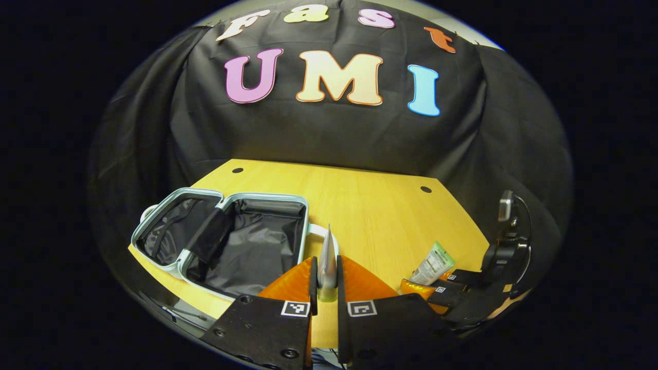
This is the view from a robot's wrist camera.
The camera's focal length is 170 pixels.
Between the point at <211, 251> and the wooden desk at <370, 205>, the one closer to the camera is the point at <211, 251>.
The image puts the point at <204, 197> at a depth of 405 millimeters.
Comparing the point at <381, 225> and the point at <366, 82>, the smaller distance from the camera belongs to the point at <381, 225>.
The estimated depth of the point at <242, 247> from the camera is 313 millimeters.
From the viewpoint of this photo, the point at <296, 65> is 495 millimeters away.
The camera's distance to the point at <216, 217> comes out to 314 millimeters.
